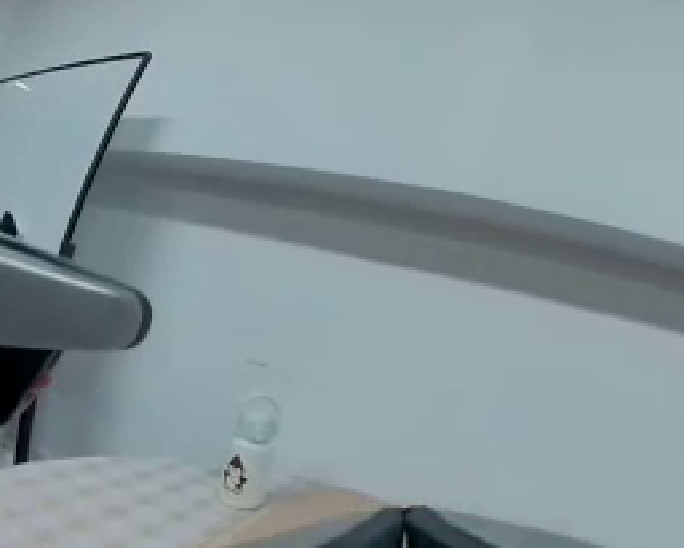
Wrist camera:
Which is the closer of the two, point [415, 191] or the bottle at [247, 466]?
The bottle at [247, 466]

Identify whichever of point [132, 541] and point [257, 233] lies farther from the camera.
Point [257, 233]

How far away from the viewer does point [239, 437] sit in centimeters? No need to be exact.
71 cm

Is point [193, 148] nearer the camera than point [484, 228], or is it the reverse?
Point [484, 228]

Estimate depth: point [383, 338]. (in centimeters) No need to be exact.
99 cm

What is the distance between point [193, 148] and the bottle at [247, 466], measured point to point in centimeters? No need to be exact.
89 cm

